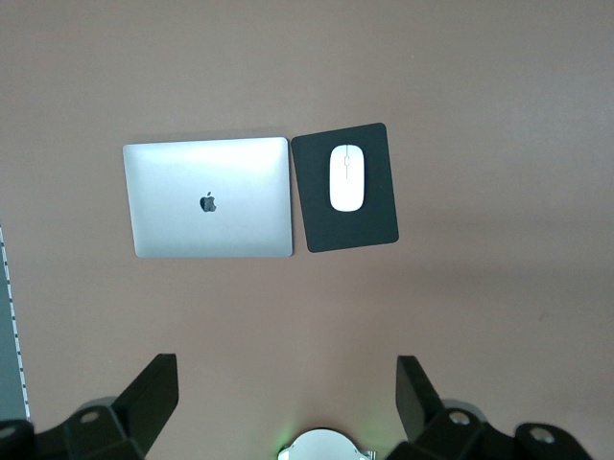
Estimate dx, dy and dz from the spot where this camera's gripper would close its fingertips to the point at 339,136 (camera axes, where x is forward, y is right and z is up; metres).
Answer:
(0.473, 0.060, 0.230)

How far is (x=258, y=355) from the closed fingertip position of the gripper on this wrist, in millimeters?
599

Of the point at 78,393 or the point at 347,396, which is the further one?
the point at 78,393

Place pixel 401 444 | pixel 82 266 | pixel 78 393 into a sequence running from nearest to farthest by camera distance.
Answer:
pixel 401 444 < pixel 82 266 < pixel 78 393

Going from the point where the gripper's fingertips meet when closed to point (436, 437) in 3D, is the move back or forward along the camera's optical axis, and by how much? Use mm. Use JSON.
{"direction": "back", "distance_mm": 69}

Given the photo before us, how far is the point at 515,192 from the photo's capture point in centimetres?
62.6

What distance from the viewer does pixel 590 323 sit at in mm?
654

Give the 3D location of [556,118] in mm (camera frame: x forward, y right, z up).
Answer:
(599, 401, 188)

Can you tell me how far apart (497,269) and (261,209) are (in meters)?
0.431

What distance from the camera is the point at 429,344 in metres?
0.691

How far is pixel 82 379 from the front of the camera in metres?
0.781

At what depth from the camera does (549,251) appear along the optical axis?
638 millimetres

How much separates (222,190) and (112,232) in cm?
23.9

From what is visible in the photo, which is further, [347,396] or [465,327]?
[347,396]

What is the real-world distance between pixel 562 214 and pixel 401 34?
403 millimetres

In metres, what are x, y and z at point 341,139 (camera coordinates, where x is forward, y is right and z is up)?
(0.638, 0.053, 0.163)

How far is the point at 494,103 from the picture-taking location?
0.604 meters

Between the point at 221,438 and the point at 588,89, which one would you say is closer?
the point at 588,89

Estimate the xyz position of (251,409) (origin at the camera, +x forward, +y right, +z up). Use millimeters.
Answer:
(754, -119, -358)

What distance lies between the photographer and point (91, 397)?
787mm

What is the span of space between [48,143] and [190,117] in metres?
0.284

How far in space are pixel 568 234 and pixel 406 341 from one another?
0.336 m

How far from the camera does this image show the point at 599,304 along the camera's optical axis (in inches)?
25.45

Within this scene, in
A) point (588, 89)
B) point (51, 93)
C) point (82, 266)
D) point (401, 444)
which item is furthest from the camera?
point (82, 266)

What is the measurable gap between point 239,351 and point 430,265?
0.401 meters

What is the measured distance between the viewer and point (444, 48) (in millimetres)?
596

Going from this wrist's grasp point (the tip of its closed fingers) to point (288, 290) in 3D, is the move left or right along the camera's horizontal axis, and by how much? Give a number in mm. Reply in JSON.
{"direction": "left", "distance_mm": 30}
